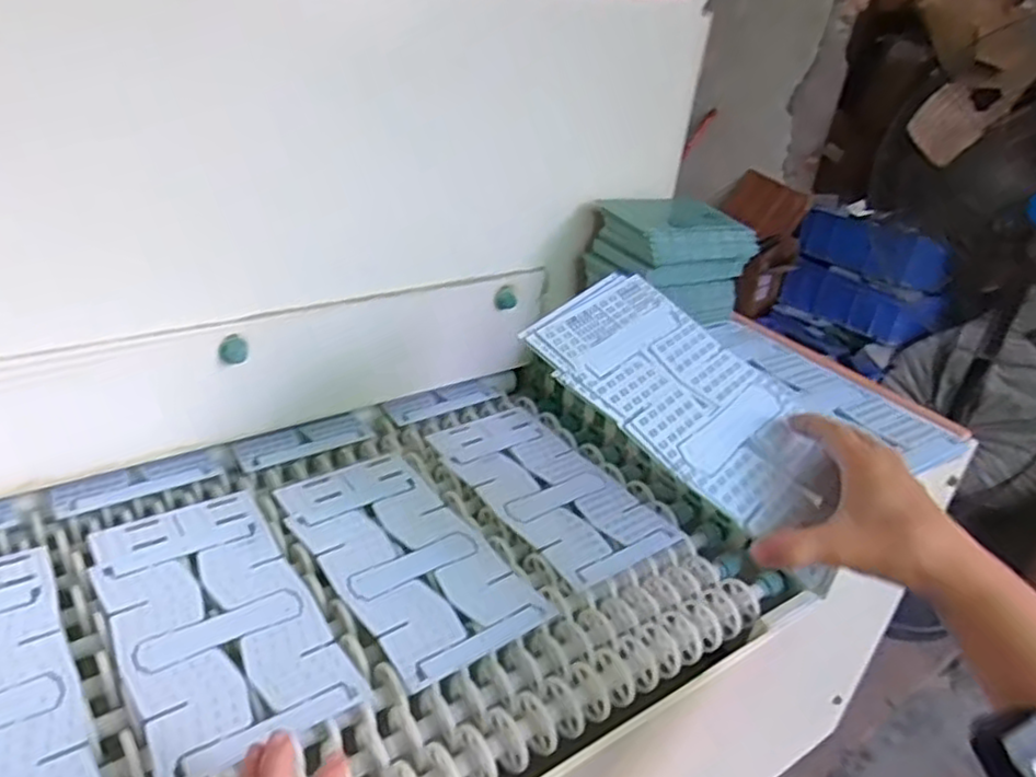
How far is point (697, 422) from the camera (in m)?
0.531
